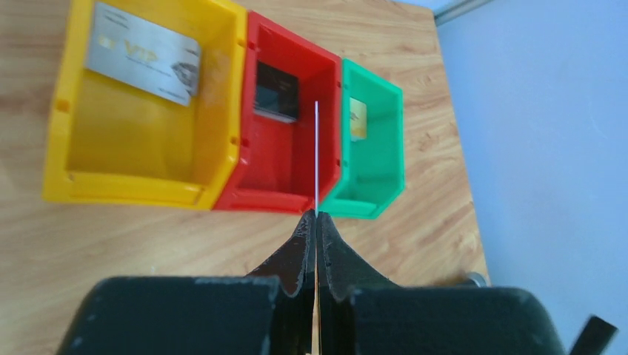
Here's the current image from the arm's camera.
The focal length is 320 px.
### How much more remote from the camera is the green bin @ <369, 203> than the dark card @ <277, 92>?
around 2.3 inches

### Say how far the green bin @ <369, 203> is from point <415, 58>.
around 14.4 inches

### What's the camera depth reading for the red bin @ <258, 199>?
around 12.3 inches

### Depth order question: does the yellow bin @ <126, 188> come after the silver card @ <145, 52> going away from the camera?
nope

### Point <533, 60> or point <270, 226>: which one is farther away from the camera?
point <533, 60>

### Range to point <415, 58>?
around 25.0 inches

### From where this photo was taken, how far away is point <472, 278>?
around 25.1 inches

